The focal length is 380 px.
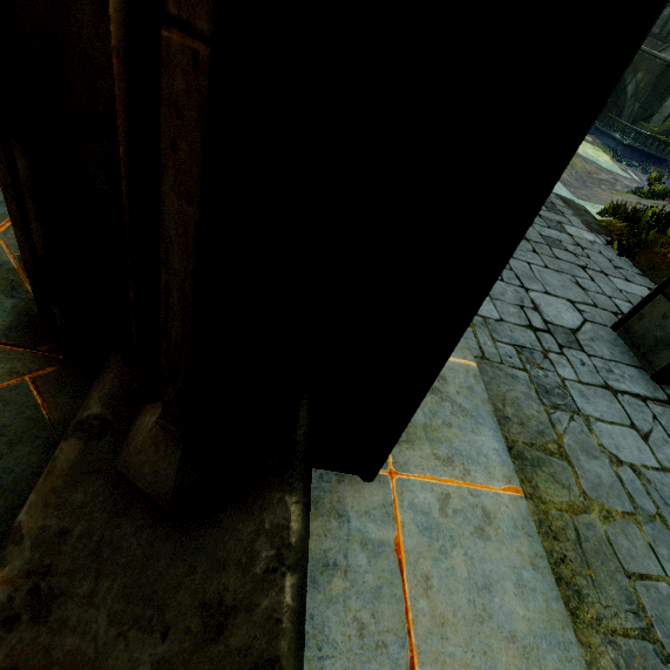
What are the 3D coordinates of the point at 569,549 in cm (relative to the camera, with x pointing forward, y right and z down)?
(265, 163, 149)

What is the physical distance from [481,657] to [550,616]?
50 centimetres

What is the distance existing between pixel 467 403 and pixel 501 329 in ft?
6.06

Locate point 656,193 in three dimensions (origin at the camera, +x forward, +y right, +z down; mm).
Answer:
(16683, 14069, -6212)

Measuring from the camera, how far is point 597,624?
2.35 meters

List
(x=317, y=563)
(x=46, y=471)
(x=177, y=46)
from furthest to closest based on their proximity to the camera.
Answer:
(x=317, y=563) → (x=46, y=471) → (x=177, y=46)

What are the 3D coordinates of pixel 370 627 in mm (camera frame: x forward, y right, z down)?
(1708, 158, 1319)

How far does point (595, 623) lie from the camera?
2.35m

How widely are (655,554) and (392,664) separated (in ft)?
8.08

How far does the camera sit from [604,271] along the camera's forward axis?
6.82 m

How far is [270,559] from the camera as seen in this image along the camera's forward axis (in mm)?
987

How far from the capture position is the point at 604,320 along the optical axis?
213 inches

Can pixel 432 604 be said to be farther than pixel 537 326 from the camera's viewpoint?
No

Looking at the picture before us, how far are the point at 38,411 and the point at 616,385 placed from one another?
5.20 metres

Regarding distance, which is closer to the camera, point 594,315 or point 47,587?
point 47,587

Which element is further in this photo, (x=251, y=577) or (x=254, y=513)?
(x=254, y=513)

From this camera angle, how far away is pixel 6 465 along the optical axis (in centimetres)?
118

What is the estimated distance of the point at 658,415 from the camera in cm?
414

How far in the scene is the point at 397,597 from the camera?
1.83 m

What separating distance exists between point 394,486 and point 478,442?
80cm

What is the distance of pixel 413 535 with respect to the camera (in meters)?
2.06

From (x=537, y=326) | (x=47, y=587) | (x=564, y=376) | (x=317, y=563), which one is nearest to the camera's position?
(x=47, y=587)

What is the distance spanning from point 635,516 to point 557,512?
0.76 m
